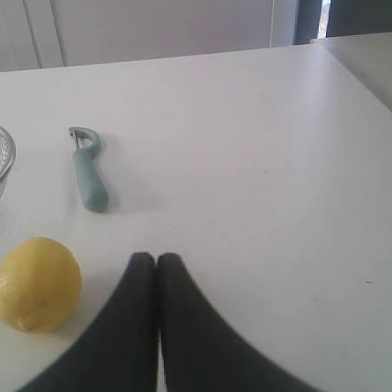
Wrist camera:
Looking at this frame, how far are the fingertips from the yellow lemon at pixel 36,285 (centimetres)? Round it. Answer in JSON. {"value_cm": 18}
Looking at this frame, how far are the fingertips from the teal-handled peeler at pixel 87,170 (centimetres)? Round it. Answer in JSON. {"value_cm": 33}
